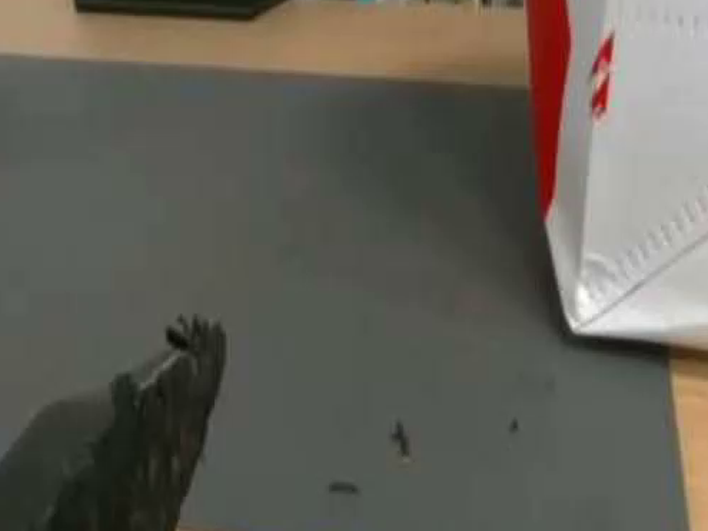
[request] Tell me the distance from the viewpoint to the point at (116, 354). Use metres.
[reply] 0.295 metres
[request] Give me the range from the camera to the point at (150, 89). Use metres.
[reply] 0.560 metres
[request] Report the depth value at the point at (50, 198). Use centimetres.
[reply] 41.9 centimetres
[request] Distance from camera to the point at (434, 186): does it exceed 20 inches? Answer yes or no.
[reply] No
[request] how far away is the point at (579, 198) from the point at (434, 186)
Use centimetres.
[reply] 14.5 centimetres
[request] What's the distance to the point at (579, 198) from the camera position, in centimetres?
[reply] 25.7 centimetres
